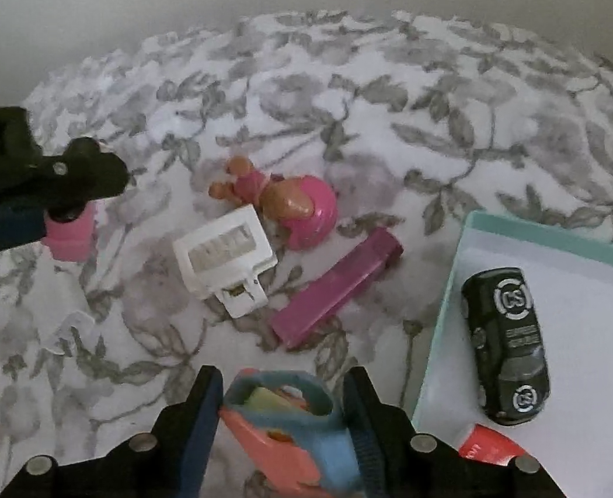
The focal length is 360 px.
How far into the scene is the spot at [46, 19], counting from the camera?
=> 493 millimetres.
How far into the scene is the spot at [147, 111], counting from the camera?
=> 335 millimetres.
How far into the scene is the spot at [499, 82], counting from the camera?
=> 247 millimetres.
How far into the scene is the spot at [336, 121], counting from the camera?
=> 252 millimetres.
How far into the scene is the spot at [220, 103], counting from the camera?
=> 302 millimetres.
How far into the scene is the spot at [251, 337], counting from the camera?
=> 183 millimetres.
